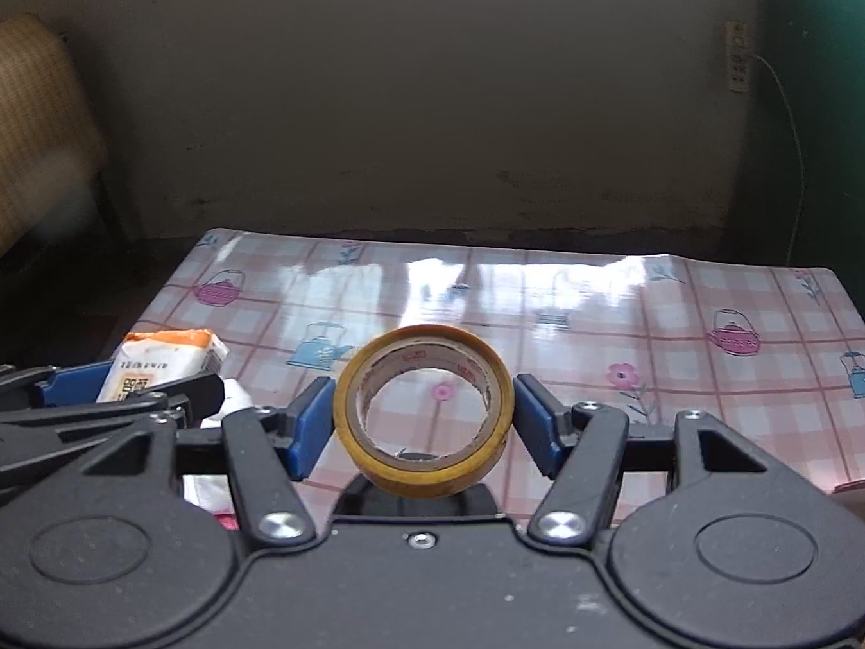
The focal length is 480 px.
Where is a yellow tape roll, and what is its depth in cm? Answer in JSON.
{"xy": [396, 352], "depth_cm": 14.5}
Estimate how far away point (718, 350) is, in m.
0.413
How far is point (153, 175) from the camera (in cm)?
117.5
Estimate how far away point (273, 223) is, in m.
1.251
